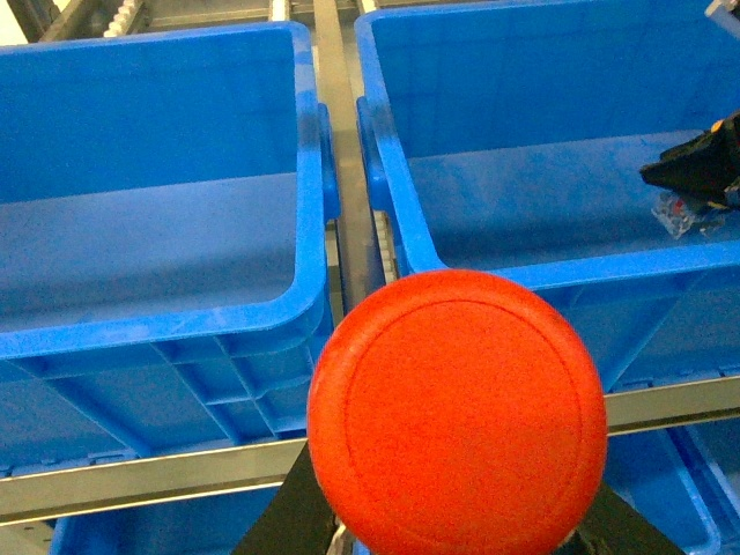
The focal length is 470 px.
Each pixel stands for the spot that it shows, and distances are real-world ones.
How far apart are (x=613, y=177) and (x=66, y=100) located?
0.545 meters

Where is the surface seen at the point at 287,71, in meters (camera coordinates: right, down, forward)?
(-0.084, -0.199, 0.423)

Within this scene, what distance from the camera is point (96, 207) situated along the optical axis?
0.496m

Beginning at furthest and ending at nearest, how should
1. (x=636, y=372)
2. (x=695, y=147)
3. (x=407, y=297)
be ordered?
(x=636, y=372) → (x=695, y=147) → (x=407, y=297)

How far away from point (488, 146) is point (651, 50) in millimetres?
178

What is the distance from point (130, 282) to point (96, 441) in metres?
0.188

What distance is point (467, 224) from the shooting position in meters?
0.473

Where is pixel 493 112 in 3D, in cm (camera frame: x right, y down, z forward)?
(11.9, -18.7, 49.3)

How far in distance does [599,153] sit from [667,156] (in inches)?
9.41

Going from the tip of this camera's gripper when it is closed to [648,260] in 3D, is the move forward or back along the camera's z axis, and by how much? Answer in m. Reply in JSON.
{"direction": "forward", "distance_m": 0.119}

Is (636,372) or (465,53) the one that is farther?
(465,53)

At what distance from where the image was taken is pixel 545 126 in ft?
1.698

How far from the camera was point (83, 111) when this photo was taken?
0.431 metres

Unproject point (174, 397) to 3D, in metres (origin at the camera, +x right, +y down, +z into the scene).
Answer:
(-0.114, 0.059, 0.258)

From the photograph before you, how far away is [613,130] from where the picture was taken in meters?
0.535

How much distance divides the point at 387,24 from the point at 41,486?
447 millimetres

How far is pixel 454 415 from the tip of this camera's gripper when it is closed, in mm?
44

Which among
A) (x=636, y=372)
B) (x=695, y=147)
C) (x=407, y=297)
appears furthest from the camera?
(x=636, y=372)

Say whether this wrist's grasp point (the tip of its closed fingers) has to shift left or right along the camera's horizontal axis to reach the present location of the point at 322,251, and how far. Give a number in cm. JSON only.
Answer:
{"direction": "left", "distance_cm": 3.7}

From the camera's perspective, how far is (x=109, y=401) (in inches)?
10.02

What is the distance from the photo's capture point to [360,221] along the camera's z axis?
0.448 metres

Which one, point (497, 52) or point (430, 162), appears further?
point (430, 162)

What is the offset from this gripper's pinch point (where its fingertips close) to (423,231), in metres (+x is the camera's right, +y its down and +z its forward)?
(0.014, -0.052, 0.139)

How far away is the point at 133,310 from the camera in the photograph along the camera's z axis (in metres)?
0.427

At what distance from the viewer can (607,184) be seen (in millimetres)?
501

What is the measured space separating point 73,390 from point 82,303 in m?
0.231
